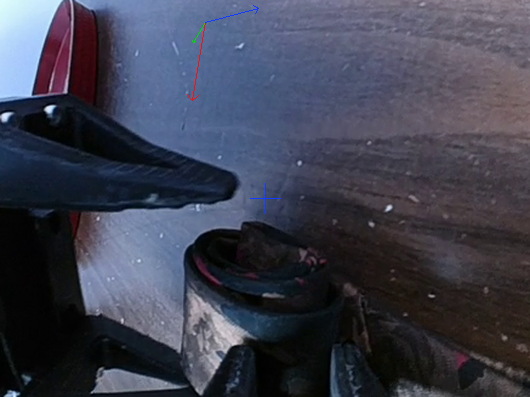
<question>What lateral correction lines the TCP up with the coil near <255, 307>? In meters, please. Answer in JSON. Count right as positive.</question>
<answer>{"right_m": -0.008}</answer>
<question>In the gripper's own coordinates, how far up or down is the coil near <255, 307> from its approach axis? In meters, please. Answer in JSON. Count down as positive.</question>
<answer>{"down_m": -0.019}</answer>
